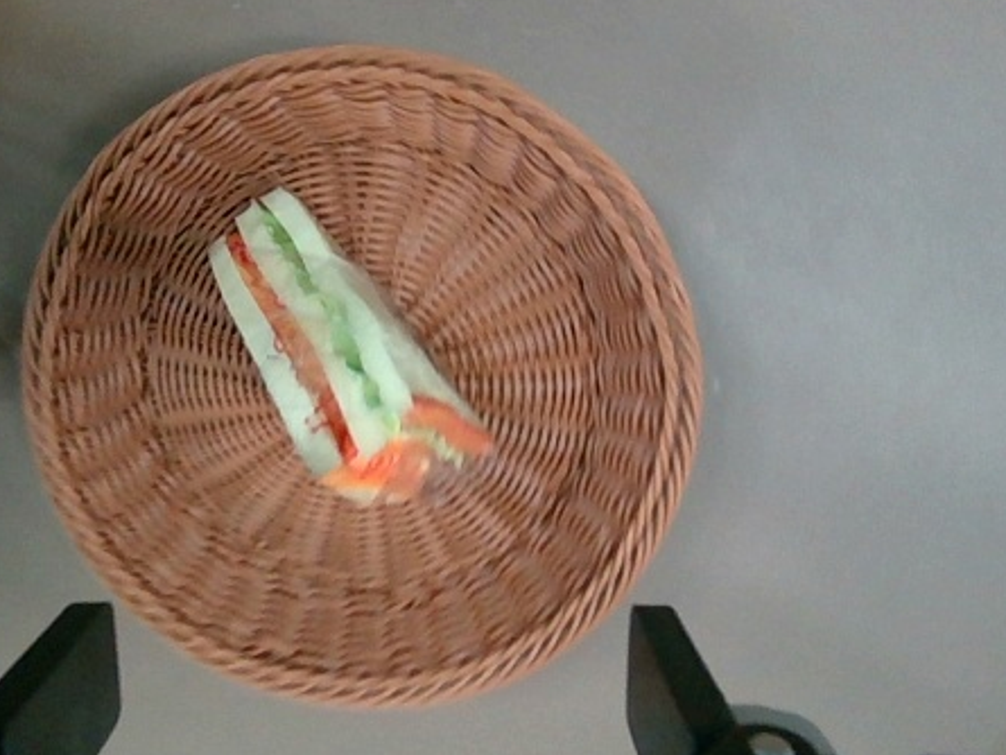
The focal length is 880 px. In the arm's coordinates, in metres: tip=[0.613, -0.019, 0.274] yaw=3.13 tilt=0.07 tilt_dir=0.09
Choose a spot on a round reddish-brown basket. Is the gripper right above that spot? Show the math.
Round reddish-brown basket: at (516, 247)
Spot straight below the gripper: (443, 399)
Offset right in the image ≈ 0.028 m
Offset up in the image ≈ 0.051 m
Image right, in the arm's axes = (cos(yaw), sin(yaw)) = (cos(3.13), sin(3.13)) = (-1.000, 0.012)
Image up, in the arm's axes = (-sin(yaw), cos(yaw)) = (-0.012, -1.000)
Move = offset right × image right + offset up × image up = 0.028 × (-1.000, 0.012) + 0.051 × (-0.012, -1.000) = (-0.029, -0.051) m
New position = tip + move = (0.613, -0.019) + (-0.029, -0.051) = (0.584, -0.070) m
Distance to move = √((-0.029)² + (-0.051)²) = 0.059 m
Lined up (within 0.02 m)? 0.059 ≥ 0.02, so no
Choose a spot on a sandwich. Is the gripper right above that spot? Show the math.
Sandwich: at (365, 403)
Spot straight below the gripper: (443, 399)
Offset right in the image ≈ -0.025 m
Offset up in the image ≈ 0.006 m
Image right, in the arm's axes = (cos(yaw), sin(yaw)) = (cos(3.13), sin(3.13)) = (-1.000, 0.012)
Image up, in the arm's axes = (-sin(yaw), cos(yaw)) = (-0.012, -1.000)
Move = offset right × image right + offset up × image up = -0.025 × (-1.000, 0.012) + 0.006 × (-0.012, -1.000) = (0.025, -0.006) m
New position = tip + move = (0.613, -0.019) + (0.025, -0.006) = (0.638, -0.025) m
Distance to move = √(0.025² + (-0.006)²) = 0.026 m
Lined up (within 0.02 m)? 0.026 ≥ 0.02, so no
